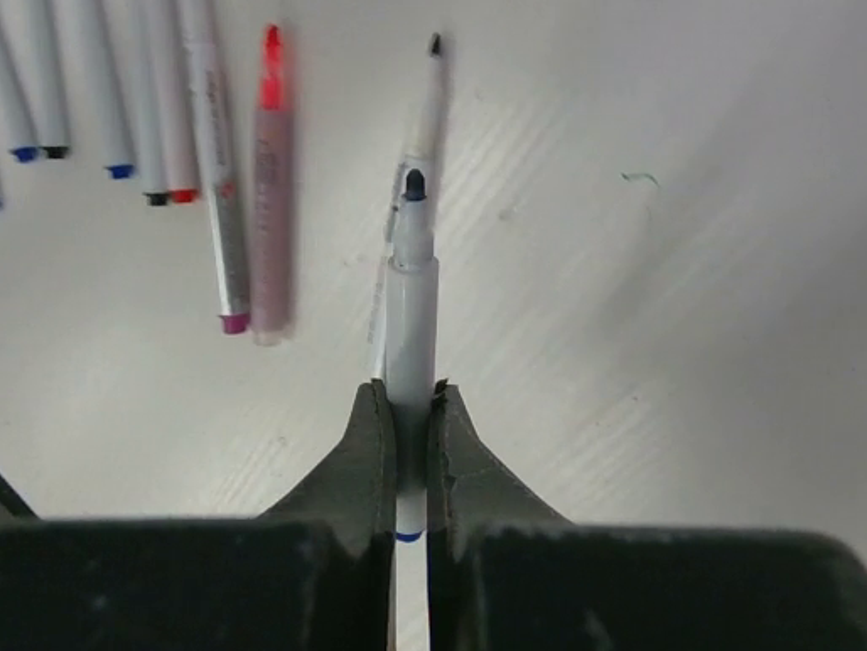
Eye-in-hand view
- Need the pink highlighter seen at x=272, y=199's length.
- Roughly 10.3 centimeters.
- Give me the width of the pink highlighter seen at x=272, y=199, please.
- Just about 1.3 centimeters.
- What's farther from the viewpoint: the thin white pen barrel seen at x=409, y=292 or the pink highlighter seen at x=272, y=199?
- The more distant is the pink highlighter.
